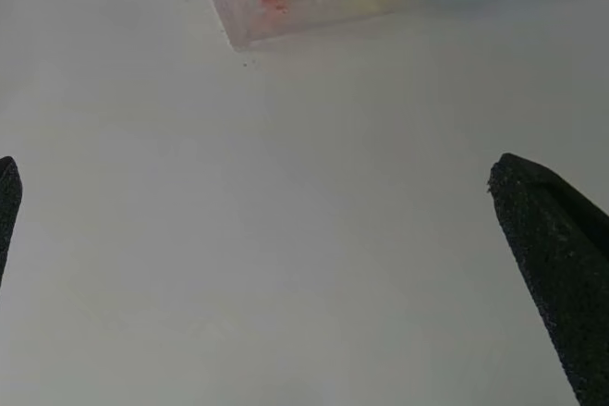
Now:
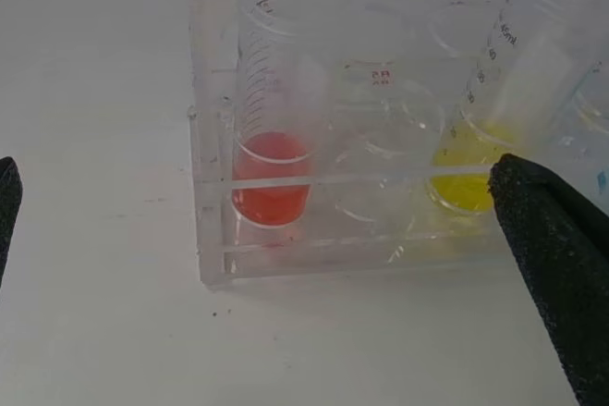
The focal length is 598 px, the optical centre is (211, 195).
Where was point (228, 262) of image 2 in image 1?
[248, 28]
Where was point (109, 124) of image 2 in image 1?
out of view
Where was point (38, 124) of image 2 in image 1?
out of view
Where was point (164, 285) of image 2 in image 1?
[206, 52]
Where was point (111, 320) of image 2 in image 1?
[179, 78]
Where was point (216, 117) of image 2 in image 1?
out of view
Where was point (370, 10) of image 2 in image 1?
out of view
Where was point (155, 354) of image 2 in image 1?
[215, 93]
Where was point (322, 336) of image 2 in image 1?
[313, 67]
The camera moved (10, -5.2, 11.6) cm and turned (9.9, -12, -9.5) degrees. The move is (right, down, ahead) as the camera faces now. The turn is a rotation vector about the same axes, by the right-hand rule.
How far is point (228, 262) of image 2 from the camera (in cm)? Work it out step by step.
Same point in image 1: (248, 28)
Lens distortion: small
Without the rotation = (248, 28) rotated by (-9.9, 12, 9.5) degrees = (393, 150)
Disparity in x = 393 − 228 = 165 px
Pixels from centre = 393 − 211 = 182 px
Depth = (focal length × move right − pixels from centre × move ahead) ÷ disparity = (598 × 10 − 182 × 11.6) ÷ 165 = (5980 − 2111.2) ÷ 165 = 3868.8 ÷ 165 = 23.4 cm
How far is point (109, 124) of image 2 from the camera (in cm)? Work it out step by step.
Same point in image 1: out of view, so can't triangulate
Depth by eye ≈ 28.0 cm
